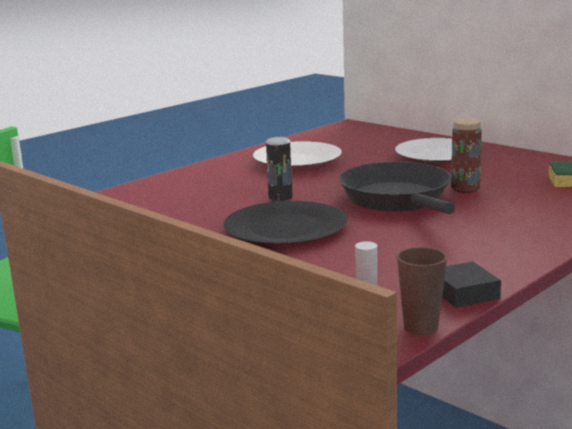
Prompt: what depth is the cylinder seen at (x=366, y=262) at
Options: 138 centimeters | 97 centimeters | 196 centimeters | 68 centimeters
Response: 138 centimeters

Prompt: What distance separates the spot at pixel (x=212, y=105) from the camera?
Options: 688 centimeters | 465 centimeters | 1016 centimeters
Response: 688 centimeters

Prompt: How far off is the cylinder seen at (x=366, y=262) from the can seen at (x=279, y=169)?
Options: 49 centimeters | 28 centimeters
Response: 49 centimeters

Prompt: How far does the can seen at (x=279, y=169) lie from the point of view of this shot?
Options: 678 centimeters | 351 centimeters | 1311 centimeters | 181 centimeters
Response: 181 centimeters

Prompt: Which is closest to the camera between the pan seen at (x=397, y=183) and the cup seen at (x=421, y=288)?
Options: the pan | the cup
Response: the cup

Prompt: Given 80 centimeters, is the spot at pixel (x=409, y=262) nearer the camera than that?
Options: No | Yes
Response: No

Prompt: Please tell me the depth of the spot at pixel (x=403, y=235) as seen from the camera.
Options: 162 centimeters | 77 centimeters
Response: 162 centimeters

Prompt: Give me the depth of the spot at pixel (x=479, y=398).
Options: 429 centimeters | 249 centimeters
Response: 249 centimeters

